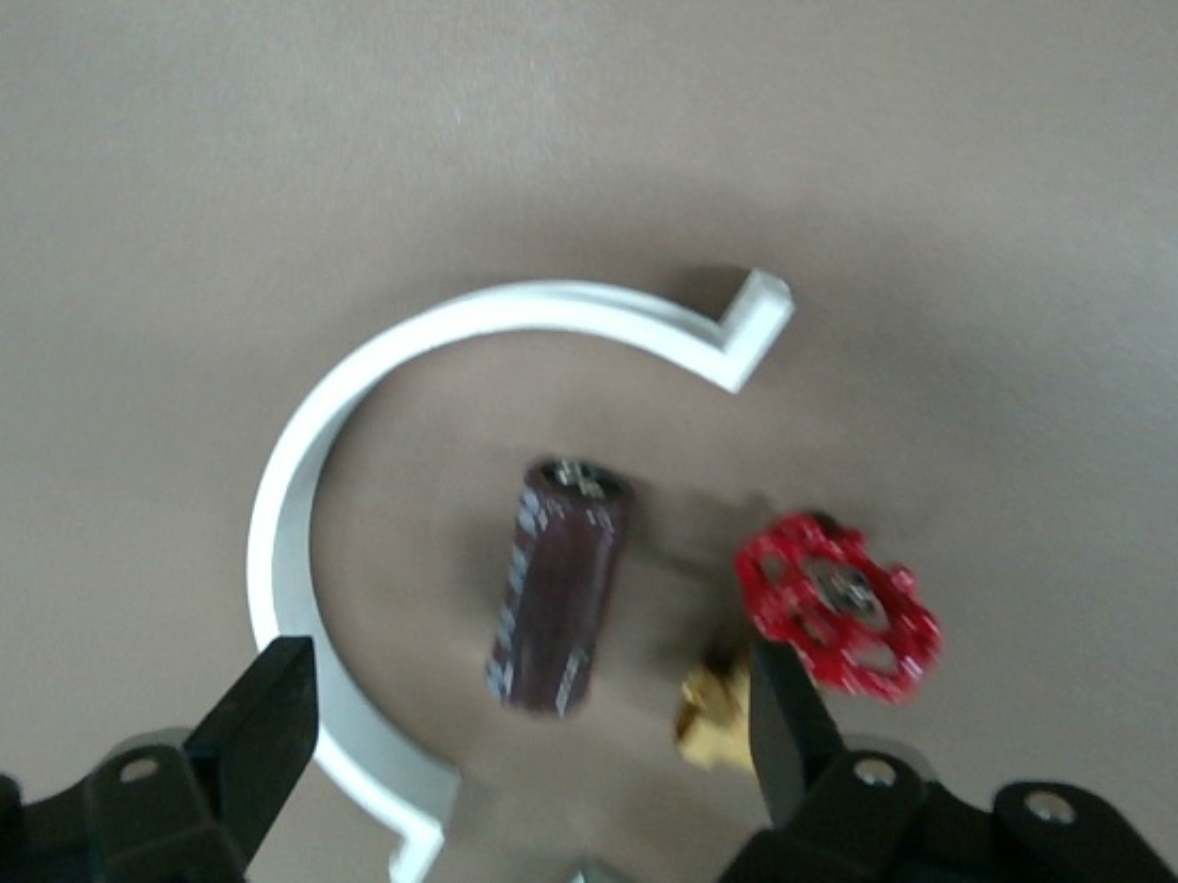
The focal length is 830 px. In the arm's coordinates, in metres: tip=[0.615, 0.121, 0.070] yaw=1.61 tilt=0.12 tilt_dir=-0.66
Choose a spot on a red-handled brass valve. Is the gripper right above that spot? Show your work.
Red-handled brass valve: pixel (817, 595)
Where the gripper would land: (557, 589)
Gap right in the picture ≈ 0.062 m
Gap up in the picture ≈ 0.006 m
Picture right, in the arm's axes = (cos(yaw), sin(yaw)) = (cos(1.61), sin(1.61)) = (-0.039, 0.999)
Picture up, in the arm's axes = (-sin(yaw), cos(yaw)) = (-0.999, -0.039)
Move = gap right × picture right + gap up × picture up = 0.062 × (-0.039, 0.999) + 0.006 × (-0.999, -0.039) = (-0.008, 0.062) m
New position = tip + move = (0.615, 0.121) + (-0.008, 0.062) = (0.607, 0.183) m
Length of the move = √((-0.008)² + 0.062²) = 0.063 m
Lined up (within 0.02 m)? 0.063 ≥ 0.02, so no
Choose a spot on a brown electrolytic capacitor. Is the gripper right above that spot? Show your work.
Brown electrolytic capacitor: pixel (574, 503)
Where the gripper would land: (557, 589)
Gap right in the picture ≈ 0.005 m
Gap up in the picture ≈ 0.023 m
Picture right, in the arm's axes = (cos(yaw), sin(yaw)) = (cos(1.61), sin(1.61)) = (-0.039, 0.999)
Picture up, in the arm's axes = (-sin(yaw), cos(yaw)) = (-0.999, -0.039)
Move = gap right × picture right + gap up × picture up = 0.005 × (-0.039, 0.999) + 0.023 × (-0.999, -0.039) = (-0.023, 0.004) m
New position = tip + move = (0.615, 0.121) + (-0.023, 0.004) = (0.592, 0.125) m
Length of the move = √((-0.023)² + 0.004²) = 0.023 m
Lined up (within 0.02 m)? 0.023 ≥ 0.02, so no
